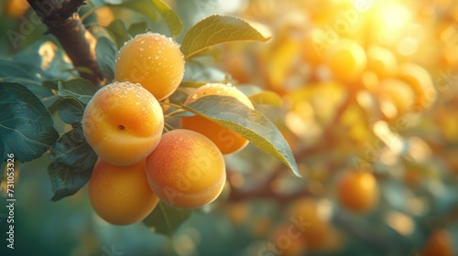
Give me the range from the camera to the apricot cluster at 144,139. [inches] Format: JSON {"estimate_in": 15.0}
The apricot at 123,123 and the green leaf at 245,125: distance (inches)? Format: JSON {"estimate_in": 2.7}
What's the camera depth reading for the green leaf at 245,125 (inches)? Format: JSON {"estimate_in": 15.0}
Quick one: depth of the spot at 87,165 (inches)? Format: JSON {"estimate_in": 16.0}
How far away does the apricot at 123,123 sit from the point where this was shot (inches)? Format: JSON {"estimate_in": 14.8}
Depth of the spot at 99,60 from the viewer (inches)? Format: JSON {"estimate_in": 17.2}
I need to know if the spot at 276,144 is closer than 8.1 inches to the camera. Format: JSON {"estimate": false}
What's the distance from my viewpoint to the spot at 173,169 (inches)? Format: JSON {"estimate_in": 15.1}
